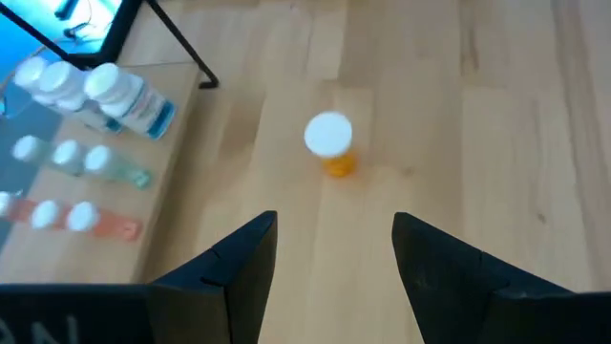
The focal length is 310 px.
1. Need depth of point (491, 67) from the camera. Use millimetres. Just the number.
341
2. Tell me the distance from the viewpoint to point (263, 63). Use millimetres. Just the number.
430
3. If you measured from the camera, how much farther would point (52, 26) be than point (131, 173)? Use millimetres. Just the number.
215
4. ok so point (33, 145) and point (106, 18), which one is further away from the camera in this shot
point (106, 18)
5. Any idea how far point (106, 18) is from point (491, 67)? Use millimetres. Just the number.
594
